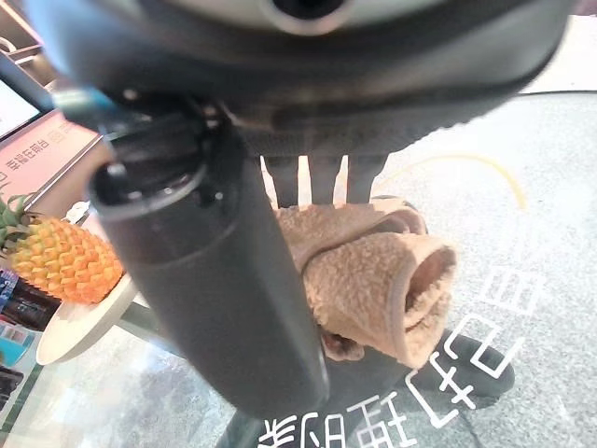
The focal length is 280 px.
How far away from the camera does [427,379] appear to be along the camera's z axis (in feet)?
0.42

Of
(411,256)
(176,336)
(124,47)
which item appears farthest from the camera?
(411,256)

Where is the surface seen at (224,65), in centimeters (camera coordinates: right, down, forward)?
(-1.2, -2.7, 4.4)

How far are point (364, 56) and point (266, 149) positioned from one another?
3.1 cm

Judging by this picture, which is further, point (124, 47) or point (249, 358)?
point (249, 358)

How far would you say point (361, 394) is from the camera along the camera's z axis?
0.14 metres

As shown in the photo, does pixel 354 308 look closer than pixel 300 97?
No

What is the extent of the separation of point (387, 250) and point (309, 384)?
54mm

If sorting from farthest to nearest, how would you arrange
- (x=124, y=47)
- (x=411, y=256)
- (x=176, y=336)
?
(x=411, y=256)
(x=176, y=336)
(x=124, y=47)

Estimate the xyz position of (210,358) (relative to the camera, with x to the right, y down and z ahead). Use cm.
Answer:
(-2.1, 3.0, 6.7)

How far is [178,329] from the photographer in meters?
0.06

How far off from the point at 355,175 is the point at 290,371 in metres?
0.07

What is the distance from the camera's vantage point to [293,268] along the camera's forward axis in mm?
72

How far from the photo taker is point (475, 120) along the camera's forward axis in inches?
9.40

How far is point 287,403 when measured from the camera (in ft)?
0.25

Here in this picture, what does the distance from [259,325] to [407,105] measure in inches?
2.17

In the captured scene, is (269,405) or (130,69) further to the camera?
(269,405)

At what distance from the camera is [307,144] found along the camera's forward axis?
0.220 feet

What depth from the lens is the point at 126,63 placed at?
44 millimetres

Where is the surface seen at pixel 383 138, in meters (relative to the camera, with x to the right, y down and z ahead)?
(0.020, -0.022, 0.066)

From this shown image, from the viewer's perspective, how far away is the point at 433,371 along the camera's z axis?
130mm
